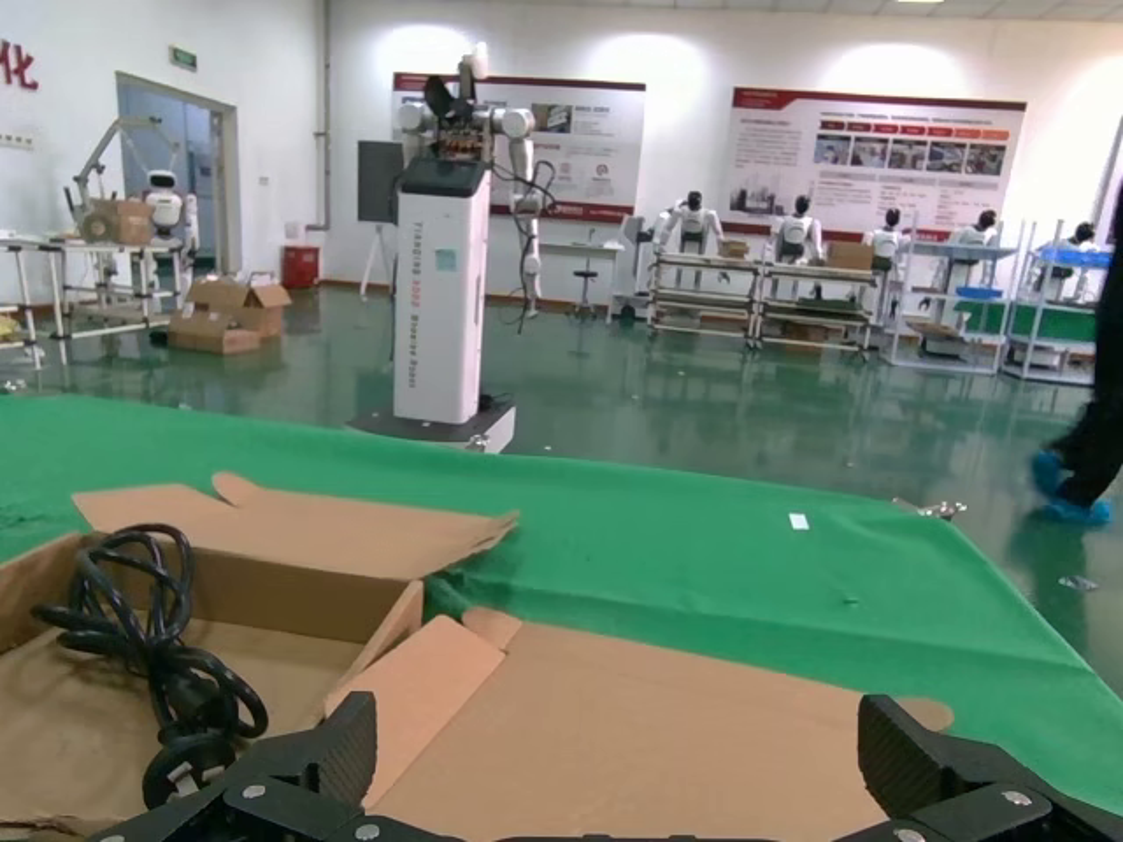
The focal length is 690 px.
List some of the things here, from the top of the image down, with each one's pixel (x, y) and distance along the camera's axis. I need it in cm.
green exit sign: [188, 60]; 551.5 cm
wall poster board: [590, 132]; 647.5 cm
white humanoid robot: [455, 146]; 259.2 cm
wall poster board: [946, 162]; 613.5 cm
white humanoid robot: [695, 221]; 634.6 cm
white humanoid robot: [797, 235]; 624.0 cm
metal rack cart: [16, 248]; 371.9 cm
brown cardboard box: [732, 248]; 643.6 cm
brown cardboard box: [841, 255]; 619.0 cm
metal rack cart: [100, 306]; 446.6 cm
metal rack cart: [669, 309]; 657.0 cm
metal rack cart: [827, 314]; 621.3 cm
brown cardboard box: [221, 316]; 475.0 cm
metal rack cart: [962, 328]; 590.1 cm
metal rack cart: [1050, 339]; 540.4 cm
brown cardboard box: [295, 593]; 45.2 cm
black power cable: [202, 707]; 33.3 cm
brown cardboard box: [493, 727]; 35.8 cm

